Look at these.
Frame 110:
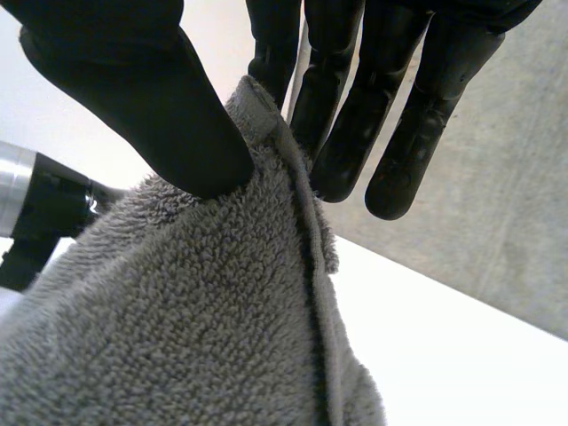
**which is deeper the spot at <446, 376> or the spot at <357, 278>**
I think the spot at <357, 278>.

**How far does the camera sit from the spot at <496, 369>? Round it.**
That's 45 centimetres.

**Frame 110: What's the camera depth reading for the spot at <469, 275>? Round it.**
Approximately 66 centimetres.

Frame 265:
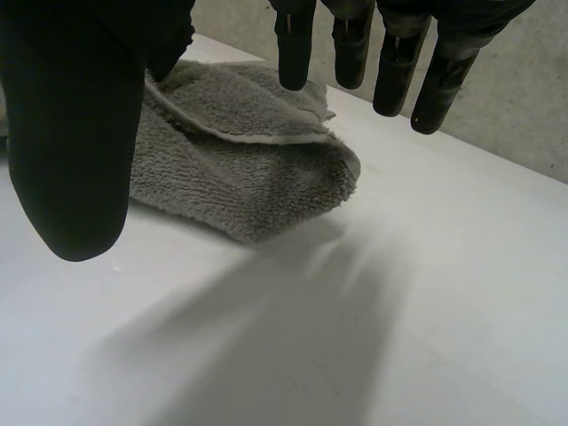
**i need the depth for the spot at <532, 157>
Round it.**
58 centimetres.

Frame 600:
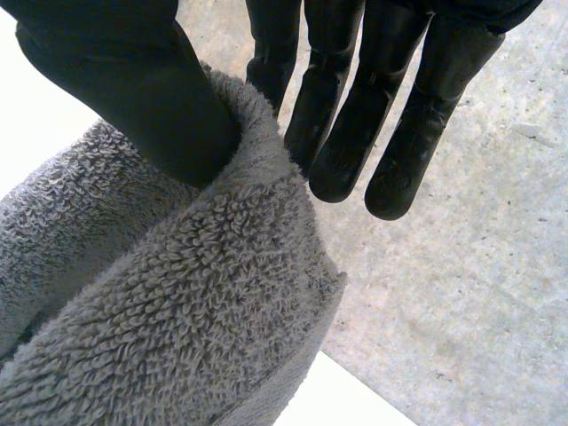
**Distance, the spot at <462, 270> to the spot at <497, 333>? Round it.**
Just about 12 centimetres.

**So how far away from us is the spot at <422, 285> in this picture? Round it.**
About 67 centimetres.

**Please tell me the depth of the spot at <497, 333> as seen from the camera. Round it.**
The spot at <497, 333> sits about 62 centimetres away.

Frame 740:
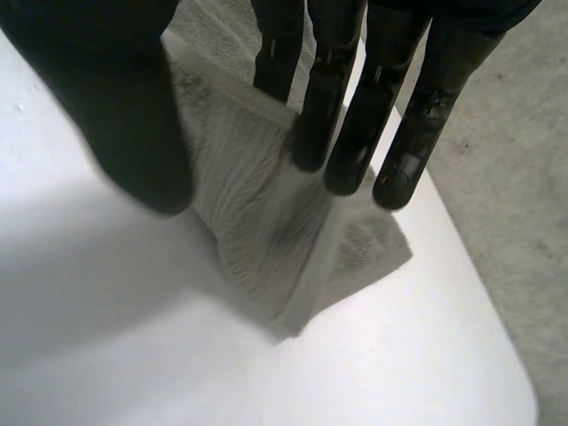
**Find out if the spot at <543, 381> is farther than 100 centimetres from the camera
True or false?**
false

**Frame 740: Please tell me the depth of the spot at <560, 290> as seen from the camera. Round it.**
Depth: 55 centimetres.

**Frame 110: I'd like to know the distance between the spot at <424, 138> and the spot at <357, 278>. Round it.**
I get 56 centimetres.

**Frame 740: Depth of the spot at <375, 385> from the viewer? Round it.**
That's 29 centimetres.

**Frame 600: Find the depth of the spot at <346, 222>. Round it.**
The depth is 73 centimetres.

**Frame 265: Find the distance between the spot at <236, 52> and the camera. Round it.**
It's 77 centimetres away.

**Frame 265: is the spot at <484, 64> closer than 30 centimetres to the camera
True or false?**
false

